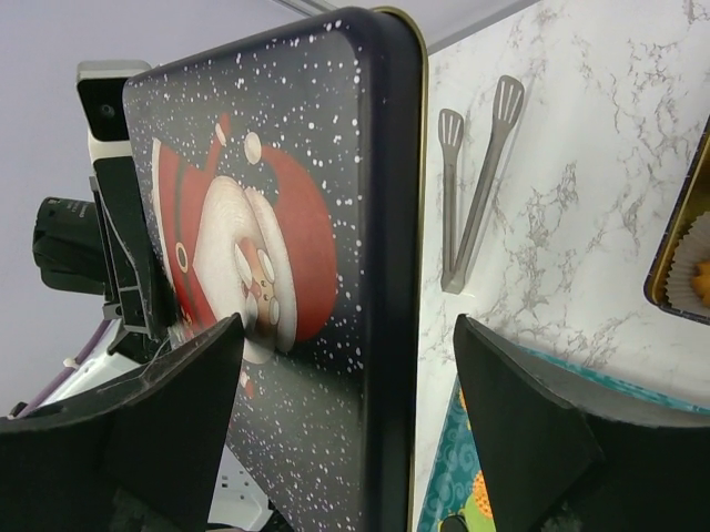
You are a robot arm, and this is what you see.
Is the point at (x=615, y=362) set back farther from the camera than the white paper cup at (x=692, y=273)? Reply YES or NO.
YES

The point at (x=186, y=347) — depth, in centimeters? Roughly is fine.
11 centimetres, roughly.

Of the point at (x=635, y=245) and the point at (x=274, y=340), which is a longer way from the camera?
My answer is the point at (x=635, y=245).

